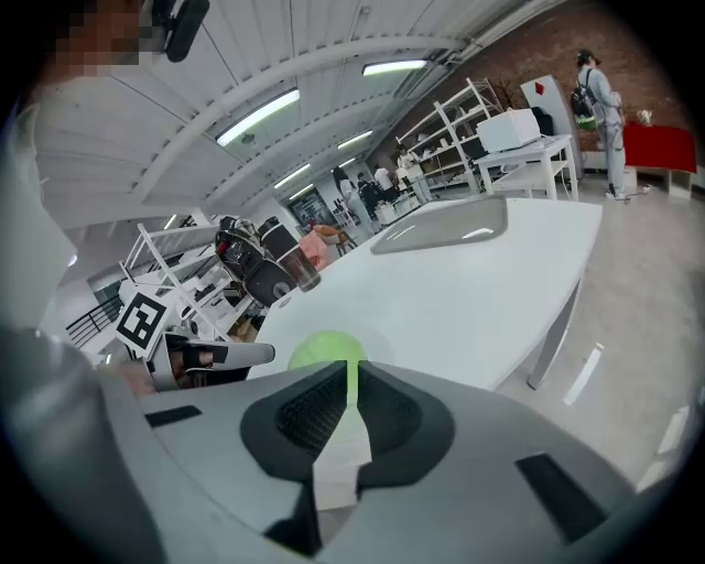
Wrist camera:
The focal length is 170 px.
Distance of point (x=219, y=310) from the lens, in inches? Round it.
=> Around 59 inches.
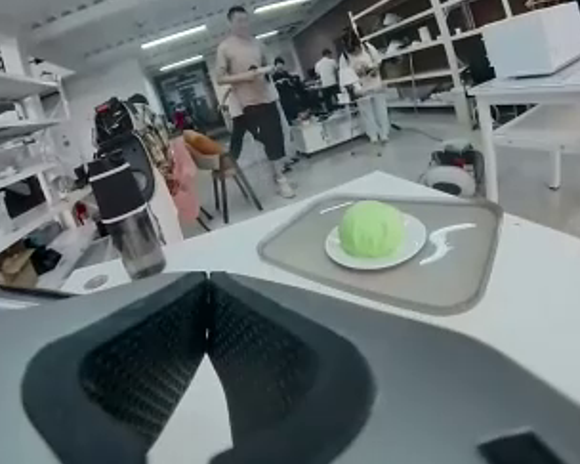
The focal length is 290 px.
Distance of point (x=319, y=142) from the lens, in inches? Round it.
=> Around 147 inches.
